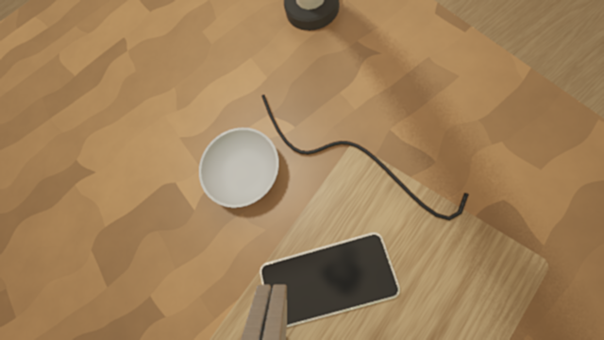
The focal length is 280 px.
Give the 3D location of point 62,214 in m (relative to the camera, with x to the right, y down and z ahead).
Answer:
(-0.366, 0.069, 0.433)

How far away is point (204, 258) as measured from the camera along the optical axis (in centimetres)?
38.1

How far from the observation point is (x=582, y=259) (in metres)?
0.32

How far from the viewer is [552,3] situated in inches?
45.66

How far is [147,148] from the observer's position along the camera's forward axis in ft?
1.46

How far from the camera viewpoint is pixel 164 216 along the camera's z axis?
407 mm

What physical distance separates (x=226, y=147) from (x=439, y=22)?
1.210ft

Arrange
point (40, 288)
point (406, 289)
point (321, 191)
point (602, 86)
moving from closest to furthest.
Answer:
point (406, 289)
point (321, 191)
point (40, 288)
point (602, 86)

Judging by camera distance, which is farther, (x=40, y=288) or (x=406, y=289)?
(x=40, y=288)

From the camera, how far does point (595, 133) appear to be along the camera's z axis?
350 mm

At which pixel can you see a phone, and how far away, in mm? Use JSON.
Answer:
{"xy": [333, 278], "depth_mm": 339}

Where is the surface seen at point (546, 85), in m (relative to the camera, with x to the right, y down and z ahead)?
(0.325, -0.112, 0.376)

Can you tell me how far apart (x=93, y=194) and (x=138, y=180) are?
0.244 feet

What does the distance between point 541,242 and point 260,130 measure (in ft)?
1.24

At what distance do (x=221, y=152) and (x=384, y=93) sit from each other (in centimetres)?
25.0

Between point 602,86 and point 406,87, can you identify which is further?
point 602,86

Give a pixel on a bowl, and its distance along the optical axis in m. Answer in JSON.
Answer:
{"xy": [238, 167], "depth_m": 0.406}

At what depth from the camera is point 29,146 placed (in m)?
0.48

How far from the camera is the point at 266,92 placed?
439mm
